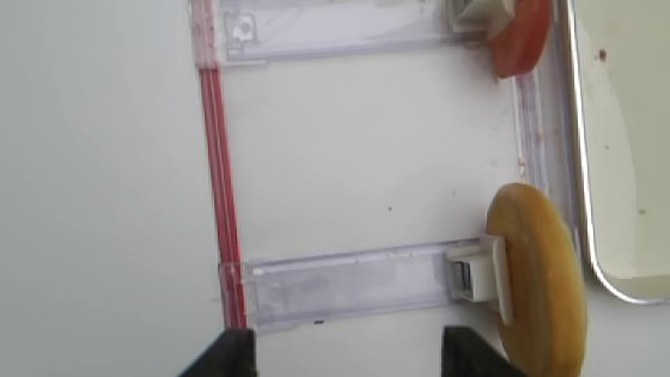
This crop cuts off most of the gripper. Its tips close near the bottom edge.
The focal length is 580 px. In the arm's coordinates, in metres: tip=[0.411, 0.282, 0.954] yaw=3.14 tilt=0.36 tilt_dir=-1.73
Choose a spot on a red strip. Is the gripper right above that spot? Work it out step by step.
Red strip: at (233, 303)
Going straight down, the gripper lands at: (324, 278)
Offset right in the picture ≈ -0.048 m
Offset up in the picture ≈ -0.013 m
Picture right, in the arm's axes = (cos(yaw), sin(yaw)) = (cos(3.14), sin(3.14)) = (-1.000, 0.002)
Picture up, in the arm's axes = (-sin(yaw), cos(yaw)) = (-0.002, -1.000)
Move = offset right × picture right + offset up × picture up = -0.048 × (-1.000, 0.002) + (-0.013) × (-0.002, -1.000) = (0.048, 0.013) m
New position = tip + move = (0.411, 0.282) + (0.048, 0.013) = (0.459, 0.295) m
Length of the move = √(0.048² + 0.013²) = 0.050 m
Lined up (within 0.02 m)? 0.050 ≥ 0.02, so no
